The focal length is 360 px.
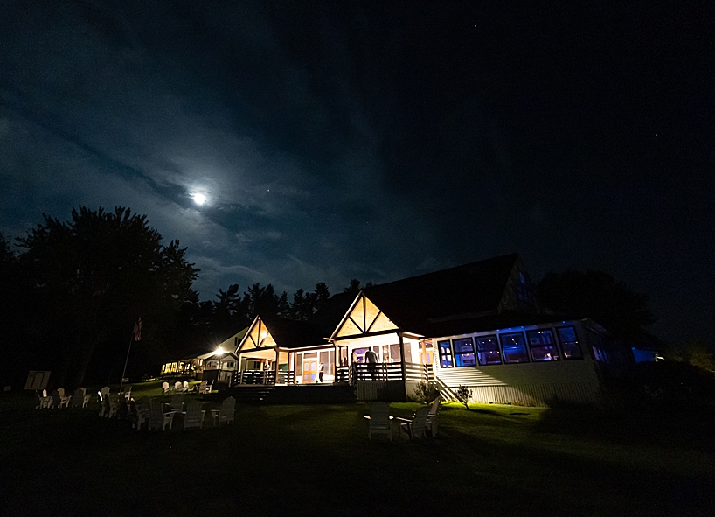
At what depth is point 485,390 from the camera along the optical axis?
2087 cm

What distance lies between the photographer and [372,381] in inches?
819

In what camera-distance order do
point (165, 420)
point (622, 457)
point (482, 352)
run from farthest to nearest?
point (482, 352)
point (165, 420)
point (622, 457)

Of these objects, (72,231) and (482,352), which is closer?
(482,352)

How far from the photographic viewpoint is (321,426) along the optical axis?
12968mm

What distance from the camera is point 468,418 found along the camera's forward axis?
15.2 meters

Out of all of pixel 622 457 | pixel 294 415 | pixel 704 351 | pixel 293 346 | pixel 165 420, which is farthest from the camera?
pixel 704 351

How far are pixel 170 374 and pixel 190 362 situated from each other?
5.11 meters

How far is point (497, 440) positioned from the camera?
11192 millimetres

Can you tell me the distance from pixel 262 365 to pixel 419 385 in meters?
15.6

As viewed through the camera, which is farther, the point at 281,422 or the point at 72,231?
the point at 72,231

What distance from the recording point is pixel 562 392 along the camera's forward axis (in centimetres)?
1872

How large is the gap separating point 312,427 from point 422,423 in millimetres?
4082

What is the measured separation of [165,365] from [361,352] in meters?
41.6

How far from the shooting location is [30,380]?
1153 inches

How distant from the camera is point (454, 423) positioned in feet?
45.8

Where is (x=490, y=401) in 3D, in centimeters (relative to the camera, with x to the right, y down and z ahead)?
(732, 807, 2064)

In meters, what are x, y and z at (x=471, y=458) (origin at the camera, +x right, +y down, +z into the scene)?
(2.70, 4.84, 8.85)

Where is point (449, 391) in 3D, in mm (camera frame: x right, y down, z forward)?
(5358, 7949, 21722)

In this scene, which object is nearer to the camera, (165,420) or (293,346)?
(165,420)

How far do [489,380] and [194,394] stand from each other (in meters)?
21.1

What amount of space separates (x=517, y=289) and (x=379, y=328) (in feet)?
37.6

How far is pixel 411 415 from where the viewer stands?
1589cm
